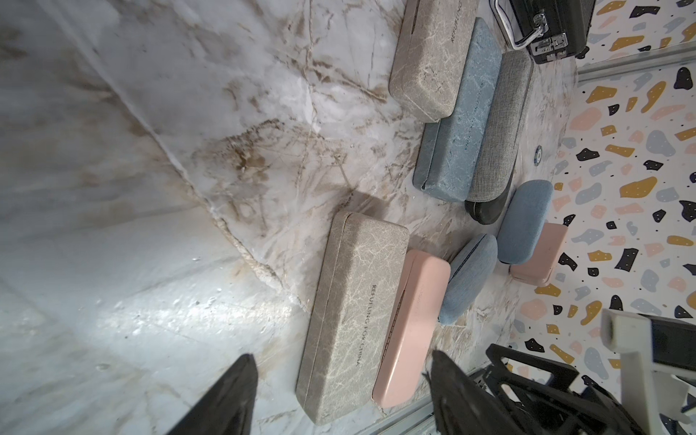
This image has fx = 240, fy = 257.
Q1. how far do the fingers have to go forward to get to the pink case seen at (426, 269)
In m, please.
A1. 0.146 metres

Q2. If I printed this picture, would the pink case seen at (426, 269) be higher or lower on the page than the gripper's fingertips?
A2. Higher

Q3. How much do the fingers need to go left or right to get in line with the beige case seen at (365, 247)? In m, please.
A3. 0.017 metres right

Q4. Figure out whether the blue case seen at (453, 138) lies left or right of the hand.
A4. Right

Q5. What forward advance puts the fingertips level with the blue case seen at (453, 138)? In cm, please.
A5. 18.6 centimetres

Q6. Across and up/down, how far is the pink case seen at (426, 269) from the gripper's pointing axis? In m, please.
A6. 0.087 metres right, 0.065 metres down

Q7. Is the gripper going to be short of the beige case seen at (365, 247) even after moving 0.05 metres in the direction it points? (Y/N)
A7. Y

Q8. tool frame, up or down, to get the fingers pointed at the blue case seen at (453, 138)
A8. Up

